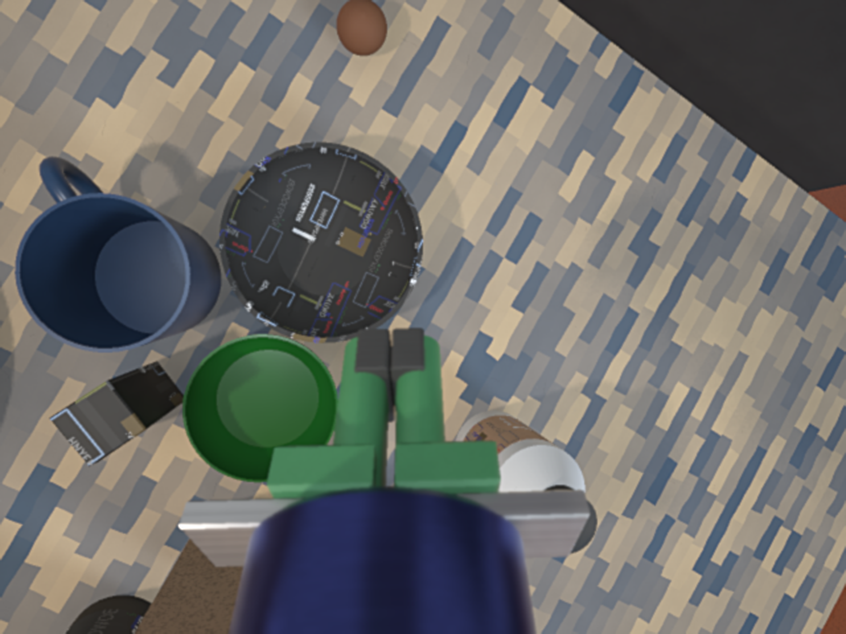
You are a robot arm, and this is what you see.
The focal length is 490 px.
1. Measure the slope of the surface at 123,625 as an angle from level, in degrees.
90 deg
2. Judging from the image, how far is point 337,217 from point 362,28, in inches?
4.5 inches
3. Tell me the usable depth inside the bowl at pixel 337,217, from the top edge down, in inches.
1.5 inches
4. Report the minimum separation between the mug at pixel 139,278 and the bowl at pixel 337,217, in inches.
0.4 inches
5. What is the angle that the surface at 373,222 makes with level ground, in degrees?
35 deg
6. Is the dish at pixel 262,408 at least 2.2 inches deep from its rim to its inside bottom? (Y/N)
N
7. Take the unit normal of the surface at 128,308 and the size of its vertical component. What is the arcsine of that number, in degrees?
90 deg
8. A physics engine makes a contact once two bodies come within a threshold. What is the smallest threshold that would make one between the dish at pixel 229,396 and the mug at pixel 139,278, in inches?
0.8 inches
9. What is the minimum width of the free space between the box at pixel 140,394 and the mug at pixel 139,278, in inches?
0.6 inches
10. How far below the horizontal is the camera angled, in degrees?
79 deg
